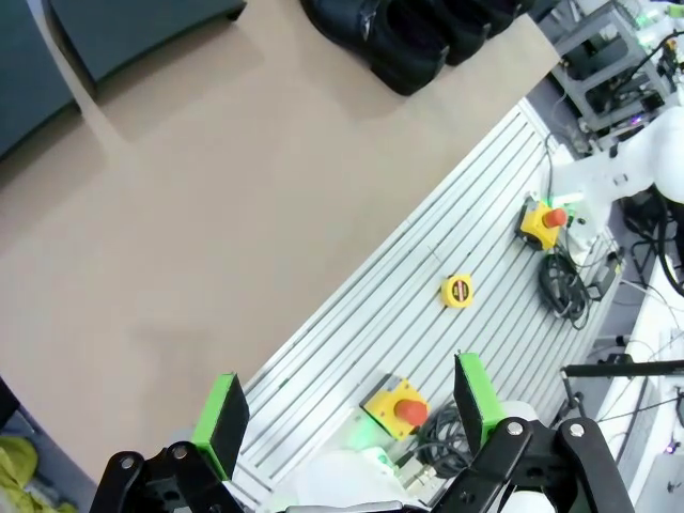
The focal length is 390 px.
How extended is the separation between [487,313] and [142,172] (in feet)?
2.089

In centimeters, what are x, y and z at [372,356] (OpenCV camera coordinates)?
(4.5, 15.3, 61.7)

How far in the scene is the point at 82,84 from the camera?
1.215ft

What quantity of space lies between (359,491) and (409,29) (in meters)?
0.640

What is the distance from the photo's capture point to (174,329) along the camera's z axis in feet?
1.266

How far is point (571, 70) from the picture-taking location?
84.16 inches

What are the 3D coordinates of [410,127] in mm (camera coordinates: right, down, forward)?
(97, -197, 539)

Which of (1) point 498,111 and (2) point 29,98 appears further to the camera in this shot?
(1) point 498,111

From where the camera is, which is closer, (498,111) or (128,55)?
(128,55)

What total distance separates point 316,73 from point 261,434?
0.528 m

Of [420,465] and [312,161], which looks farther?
[420,465]

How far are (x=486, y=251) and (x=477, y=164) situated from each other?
0.606 feet

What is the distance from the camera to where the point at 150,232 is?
0.389 metres

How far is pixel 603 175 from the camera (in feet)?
2.255

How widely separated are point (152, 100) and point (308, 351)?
0.416 meters

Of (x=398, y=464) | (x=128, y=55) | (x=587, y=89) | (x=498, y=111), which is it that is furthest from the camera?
(x=587, y=89)

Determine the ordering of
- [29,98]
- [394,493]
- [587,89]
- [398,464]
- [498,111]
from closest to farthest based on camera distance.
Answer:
[29,98] < [394,493] < [398,464] < [498,111] < [587,89]

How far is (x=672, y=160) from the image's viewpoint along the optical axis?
0.501m

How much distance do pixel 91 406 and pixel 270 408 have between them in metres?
0.273

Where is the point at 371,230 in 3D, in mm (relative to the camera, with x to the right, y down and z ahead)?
(34, -41, 490)

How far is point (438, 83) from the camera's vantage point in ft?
1.890

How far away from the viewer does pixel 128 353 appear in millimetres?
363

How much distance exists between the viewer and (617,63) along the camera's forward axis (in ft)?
5.695
